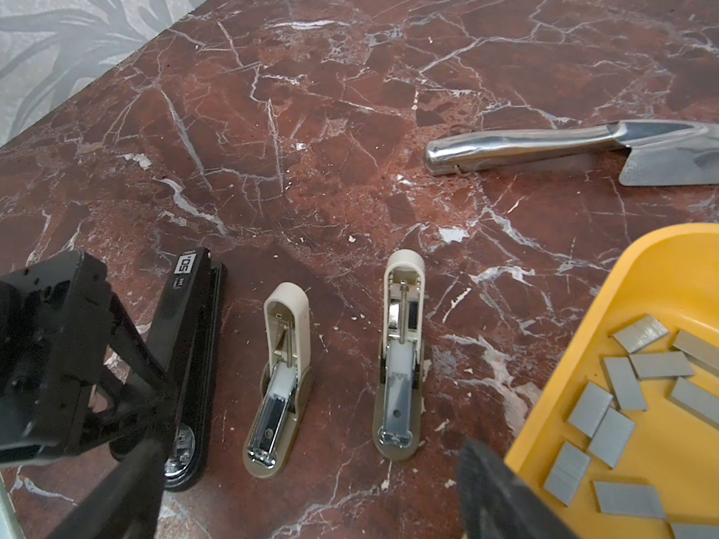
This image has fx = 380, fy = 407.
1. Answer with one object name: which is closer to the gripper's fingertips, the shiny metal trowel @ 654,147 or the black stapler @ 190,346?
the black stapler
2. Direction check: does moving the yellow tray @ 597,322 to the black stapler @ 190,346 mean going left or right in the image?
left
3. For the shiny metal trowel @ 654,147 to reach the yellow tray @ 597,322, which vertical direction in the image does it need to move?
down
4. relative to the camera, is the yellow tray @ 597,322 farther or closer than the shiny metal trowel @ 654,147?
closer
